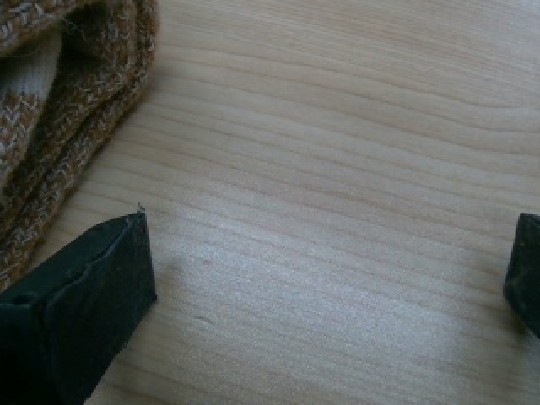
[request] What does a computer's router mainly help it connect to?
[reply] A network or the internet
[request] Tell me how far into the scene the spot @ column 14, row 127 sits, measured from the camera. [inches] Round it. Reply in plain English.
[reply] 3 inches from the camera.
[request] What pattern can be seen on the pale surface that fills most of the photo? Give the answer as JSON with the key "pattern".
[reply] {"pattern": "wood grain"}
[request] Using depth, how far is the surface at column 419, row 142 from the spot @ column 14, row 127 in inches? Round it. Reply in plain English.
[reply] I get 4 inches.
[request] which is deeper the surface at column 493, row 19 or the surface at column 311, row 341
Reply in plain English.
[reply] The more distant is the surface at column 493, row 19.
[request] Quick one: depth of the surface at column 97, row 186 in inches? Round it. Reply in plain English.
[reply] Around 5 inches.
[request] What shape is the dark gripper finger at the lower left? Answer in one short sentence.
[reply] It is a chunky wedge that comes to a point at the top.
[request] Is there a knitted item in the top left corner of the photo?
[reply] Yes, there is.
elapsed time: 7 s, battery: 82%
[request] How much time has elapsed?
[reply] 7 s
